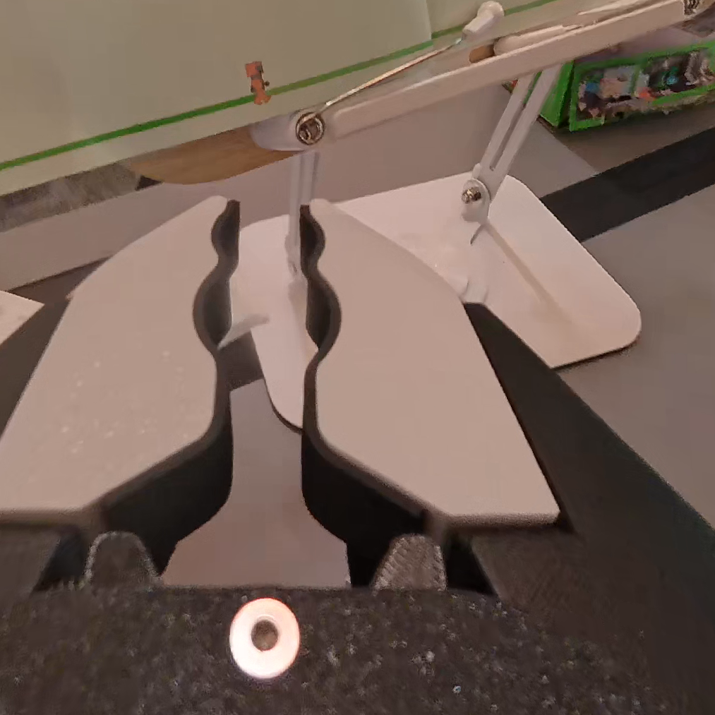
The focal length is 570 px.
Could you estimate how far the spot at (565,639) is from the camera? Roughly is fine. 6 centimetres
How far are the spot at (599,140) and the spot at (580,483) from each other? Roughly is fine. 47 centimetres
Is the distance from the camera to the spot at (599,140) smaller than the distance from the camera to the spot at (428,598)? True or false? False
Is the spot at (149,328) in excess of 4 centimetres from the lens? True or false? True
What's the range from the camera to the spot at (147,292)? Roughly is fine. 9 centimetres
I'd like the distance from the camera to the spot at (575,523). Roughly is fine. 7 centimetres
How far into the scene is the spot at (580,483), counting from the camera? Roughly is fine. 8 centimetres
